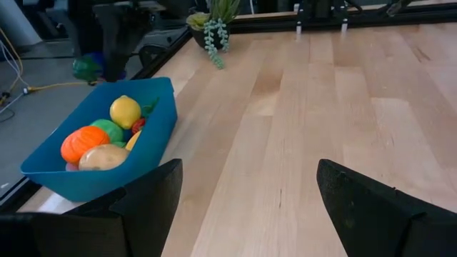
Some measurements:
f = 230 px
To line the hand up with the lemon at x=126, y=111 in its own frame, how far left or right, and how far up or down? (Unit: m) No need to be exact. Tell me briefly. Shift 0.16 m to the left and 0.03 m down.
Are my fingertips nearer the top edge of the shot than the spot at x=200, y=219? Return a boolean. True.
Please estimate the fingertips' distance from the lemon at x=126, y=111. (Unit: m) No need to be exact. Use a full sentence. Distance from the claw tips to the lemon at x=126, y=111 is estimated at 0.28 m.
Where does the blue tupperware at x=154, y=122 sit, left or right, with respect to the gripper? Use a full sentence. To bring the tool in line with the blue tupperware at x=154, y=122, nudge it left.
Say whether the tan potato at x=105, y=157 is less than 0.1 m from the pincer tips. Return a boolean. false
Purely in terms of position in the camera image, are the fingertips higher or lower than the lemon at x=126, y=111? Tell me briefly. In the camera image, the fingertips appear lower than the lemon at x=126, y=111.
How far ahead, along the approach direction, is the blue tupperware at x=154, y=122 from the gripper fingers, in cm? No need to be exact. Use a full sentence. Moving straight along its axis, the tool tip reaches the level of the blue tupperware at x=154, y=122 after 18 cm.
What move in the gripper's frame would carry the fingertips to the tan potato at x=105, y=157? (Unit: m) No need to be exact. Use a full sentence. Move the gripper 0.14 m to the left, 0.05 m down and 0.12 m forward.
